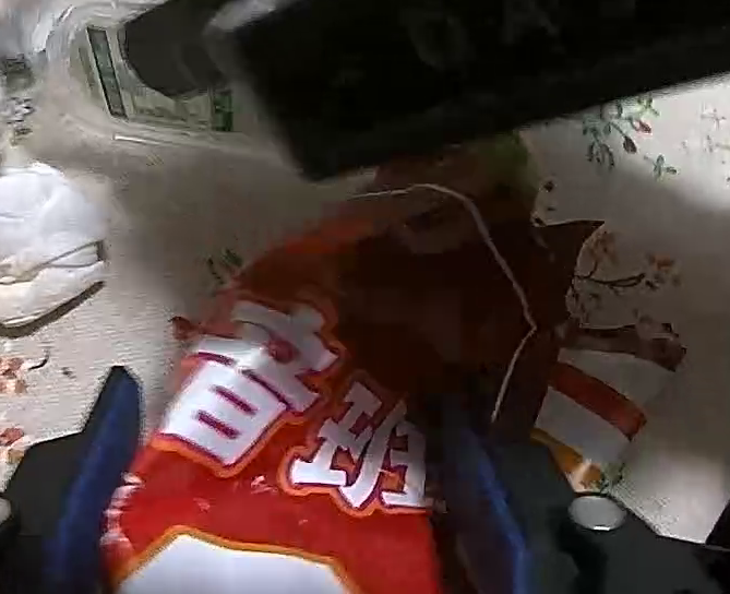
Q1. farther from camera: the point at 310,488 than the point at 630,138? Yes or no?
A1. No.

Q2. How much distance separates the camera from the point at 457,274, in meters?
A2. 0.120 m.

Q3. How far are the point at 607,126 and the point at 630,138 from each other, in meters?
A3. 0.008 m.

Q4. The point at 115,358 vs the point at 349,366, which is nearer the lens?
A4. The point at 349,366.

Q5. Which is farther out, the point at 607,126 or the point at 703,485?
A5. The point at 607,126.

